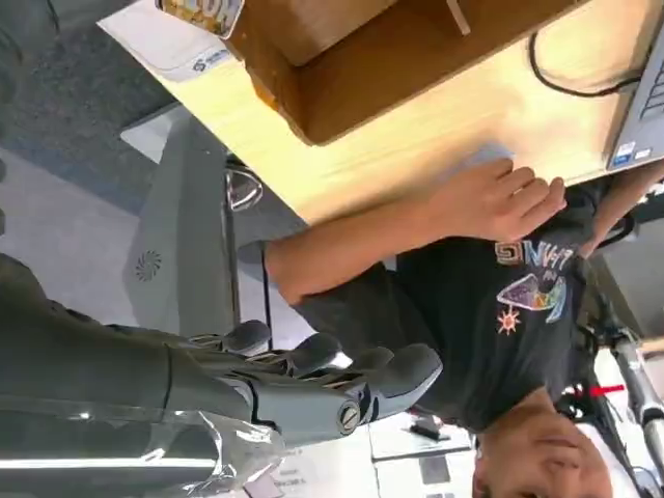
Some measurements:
camera to the point at (445, 321) distance pls
(Unit: centimetres) Answer in a sentence.
From the lens, the point at (445, 321) is about 68 centimetres away.
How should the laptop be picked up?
Close it first, then lift it by its base with a firm, even grip, not by the screen.
What's the distance to the seated person at (486, 270) from the camera position, in centimetres? Answer in a sentence.
The camera sees the seated person at (486, 270) at a depth of 69 centimetres.
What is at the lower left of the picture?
A black robotic hand
what is distance of the point at (450, 299) to the camera
(Unit: centimetres) Answer in a sentence.
From the lens, the point at (450, 299) is about 69 centimetres away.
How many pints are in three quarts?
There are six pints in three quarts.
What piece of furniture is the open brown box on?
Table
